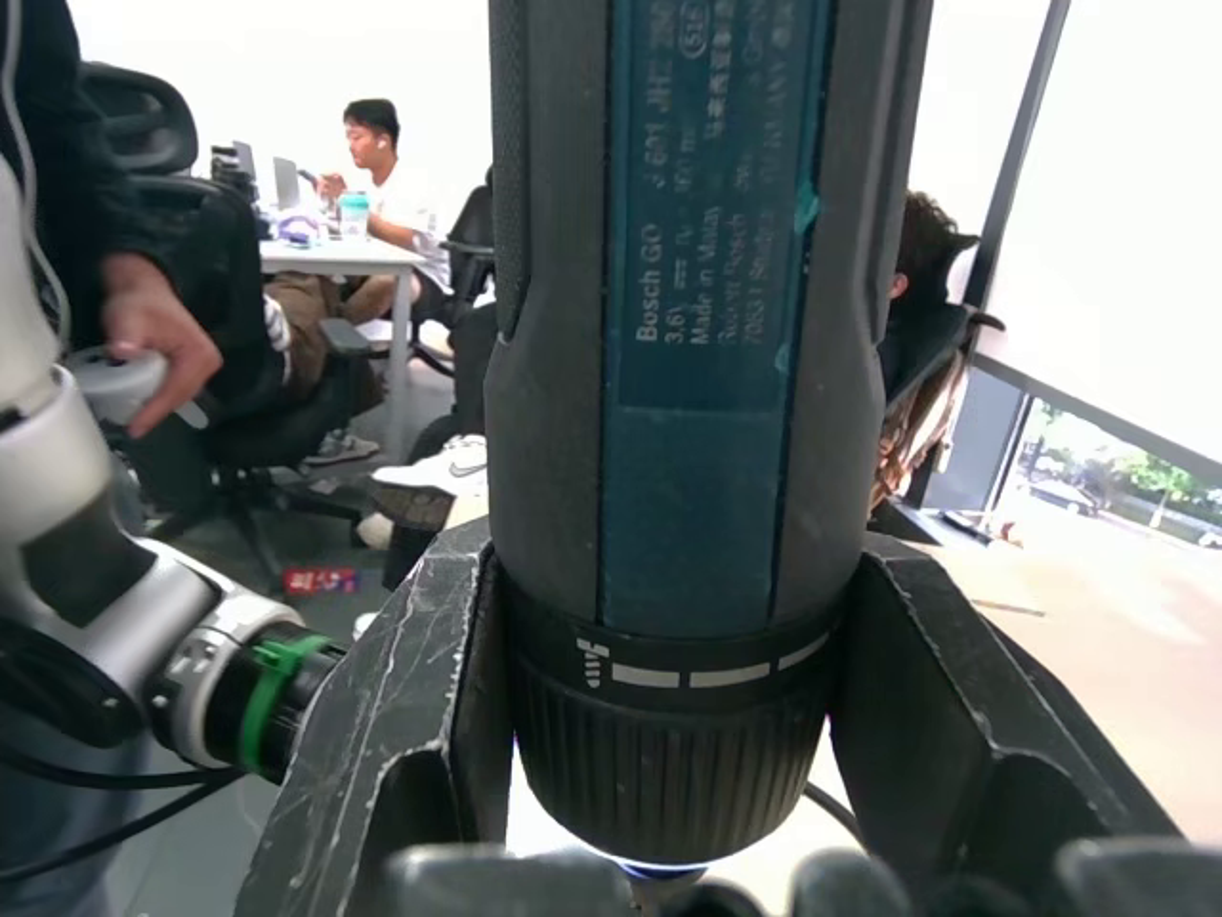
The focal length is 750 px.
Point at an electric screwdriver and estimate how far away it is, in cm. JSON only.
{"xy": [701, 186], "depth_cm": 5.7}
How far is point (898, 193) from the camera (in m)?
0.063
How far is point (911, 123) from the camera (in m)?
0.062
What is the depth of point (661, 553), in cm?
6.5
